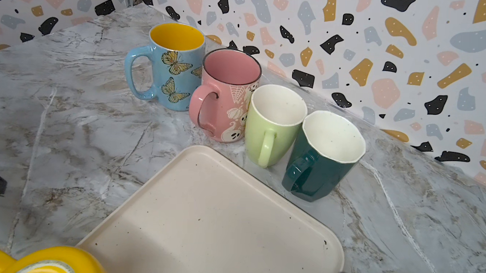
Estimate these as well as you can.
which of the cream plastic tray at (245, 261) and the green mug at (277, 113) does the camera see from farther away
The green mug

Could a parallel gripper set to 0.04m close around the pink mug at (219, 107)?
Nope

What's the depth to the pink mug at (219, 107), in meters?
Roughly 0.357m

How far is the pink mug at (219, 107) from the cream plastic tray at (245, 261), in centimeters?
Roughly 19.9cm

